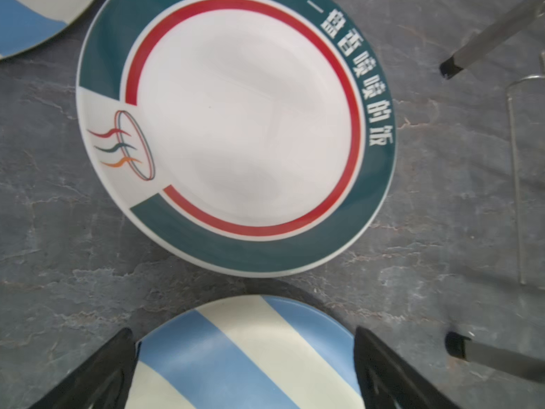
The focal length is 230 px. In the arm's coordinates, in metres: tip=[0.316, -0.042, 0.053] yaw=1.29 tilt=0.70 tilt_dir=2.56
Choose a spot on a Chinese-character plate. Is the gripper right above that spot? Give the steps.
Chinese-character plate: at (235, 102)
Spot straight below the gripper: (226, 315)
Gap right in the image ~ 0.004 m
Gap up in the image ~ 0.126 m
Image right, in the arm's axes = (cos(yaw), sin(yaw)) = (cos(1.29), sin(1.29)) = (0.277, 0.961)
Image up, in the arm's axes = (-sin(yaw), cos(yaw)) = (-0.961, 0.277)
Move = gap right * image right + gap up * image up = 0.004 * (0.277, 0.961) + 0.126 * (-0.961, 0.277) = (-0.120, 0.039) m
New position = tip + move = (0.316, -0.042) + (-0.120, 0.039) = (0.196, -0.003) m
Distance to move = sqrt((-0.120)**2 + 0.039**2) = 0.126 m
Lined up (within 0.02 m)? 0.126 >= 0.02, so no
